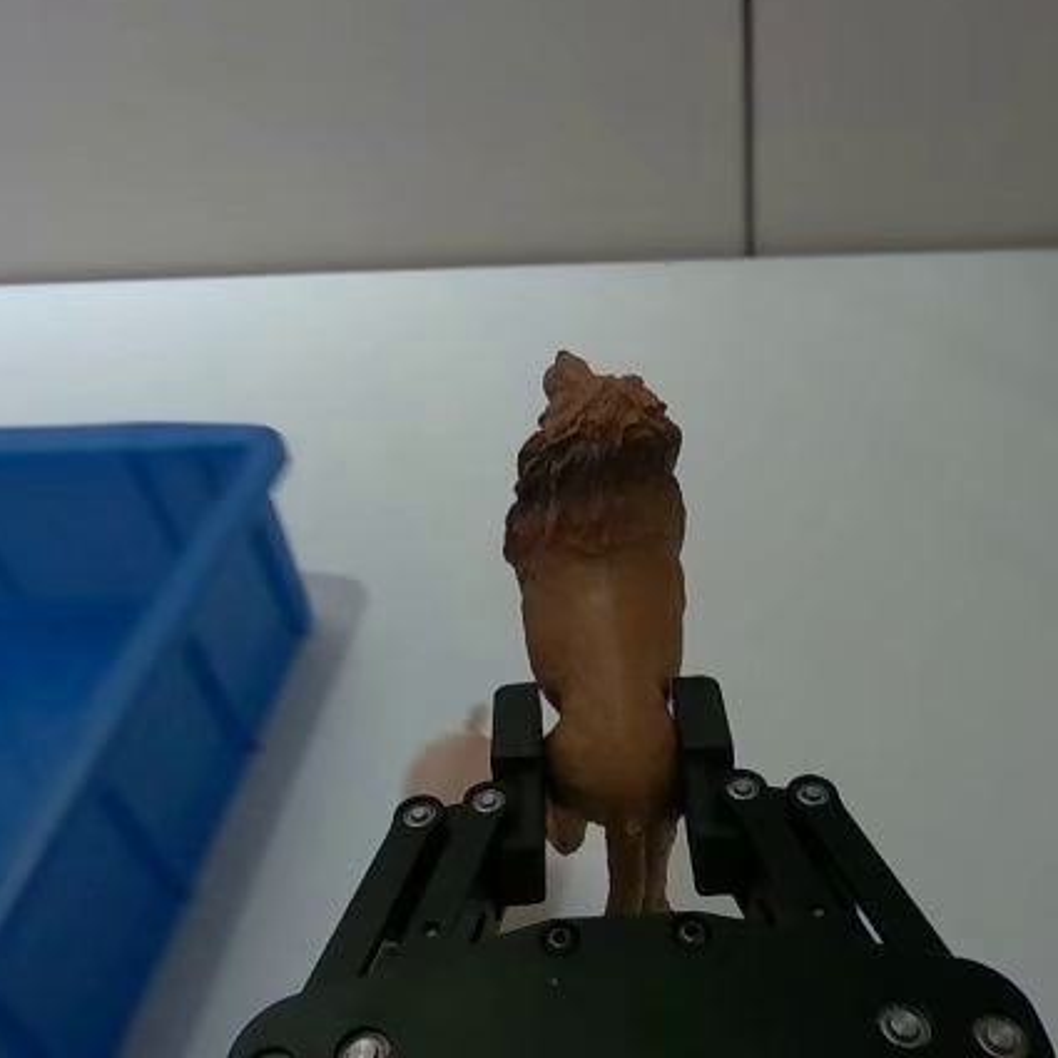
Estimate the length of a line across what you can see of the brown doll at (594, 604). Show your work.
Real size ≈ 7.3 cm
Endpoints: (594, 372), (594, 825)
Size in pixels = 825 - 372 = 453 px
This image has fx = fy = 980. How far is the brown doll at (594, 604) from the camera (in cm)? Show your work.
Depth = focal length · real size / size in pixels = 980 · 7.3 / 453 = 15.8 cm
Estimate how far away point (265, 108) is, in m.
0.515
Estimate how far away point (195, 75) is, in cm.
51.0
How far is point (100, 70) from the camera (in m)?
0.517
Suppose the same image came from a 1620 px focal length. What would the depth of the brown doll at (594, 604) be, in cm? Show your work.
Depth = focal length · real size / size in pixels = 1620 · 7.3 / 453 = 26.1 cm
